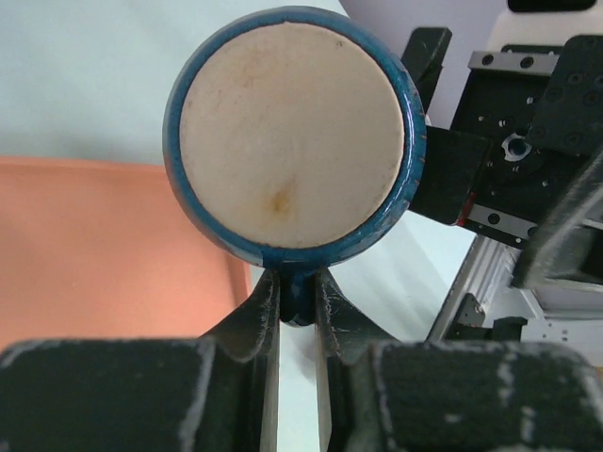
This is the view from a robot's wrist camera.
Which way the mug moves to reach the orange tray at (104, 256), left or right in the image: left.
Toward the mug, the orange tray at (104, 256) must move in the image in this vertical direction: up.
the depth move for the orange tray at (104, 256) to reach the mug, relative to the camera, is closer
